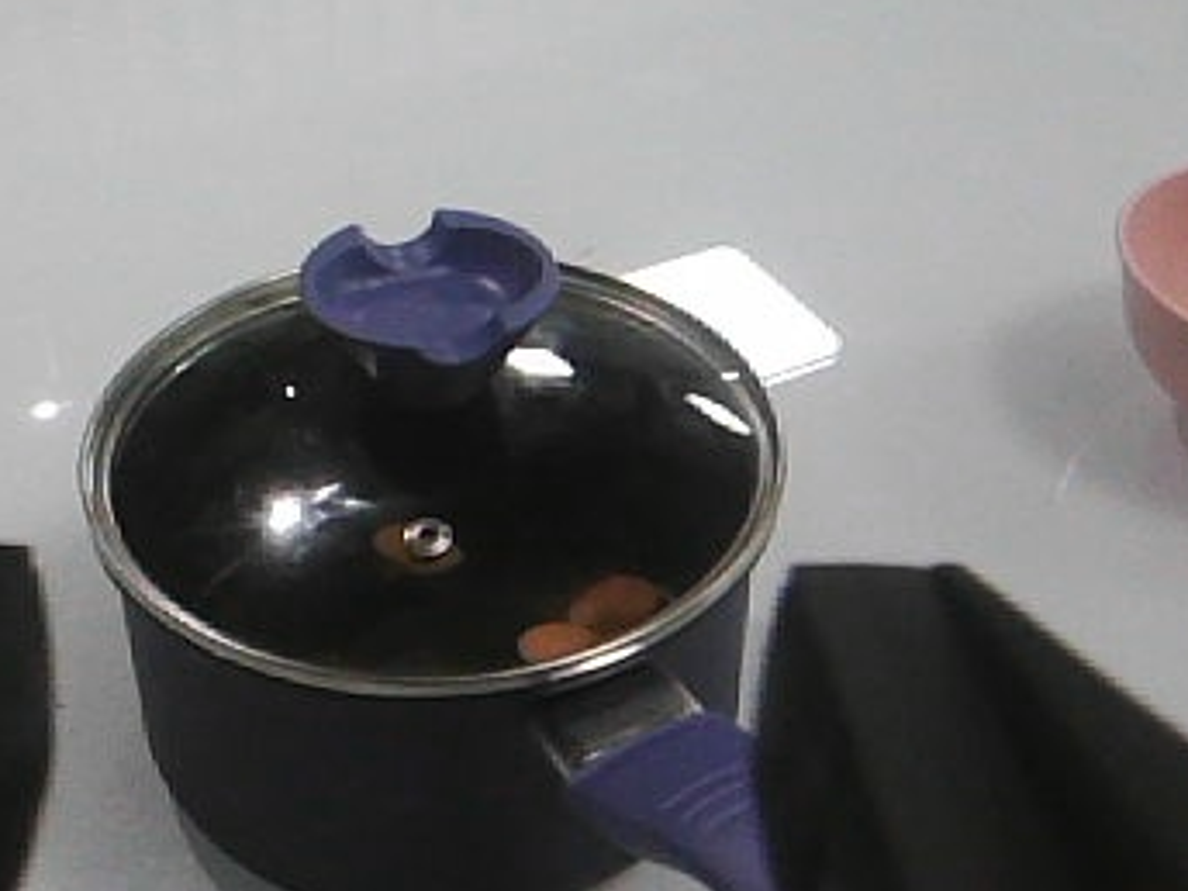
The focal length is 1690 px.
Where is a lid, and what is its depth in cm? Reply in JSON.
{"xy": [523, 467], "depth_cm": 40.6}
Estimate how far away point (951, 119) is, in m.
0.729
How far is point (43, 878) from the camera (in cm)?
42.0
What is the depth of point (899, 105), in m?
0.743
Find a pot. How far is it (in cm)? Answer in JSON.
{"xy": [429, 499], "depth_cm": 40.0}
